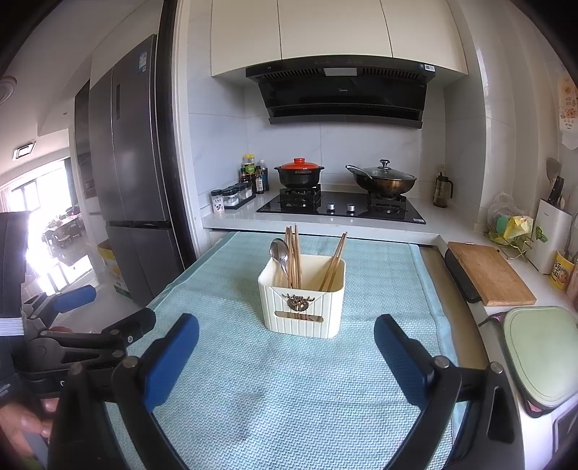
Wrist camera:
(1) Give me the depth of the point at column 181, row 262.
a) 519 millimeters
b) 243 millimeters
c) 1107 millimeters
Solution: c)
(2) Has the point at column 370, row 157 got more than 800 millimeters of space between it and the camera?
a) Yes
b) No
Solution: a)
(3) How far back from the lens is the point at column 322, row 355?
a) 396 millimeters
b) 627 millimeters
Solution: a)
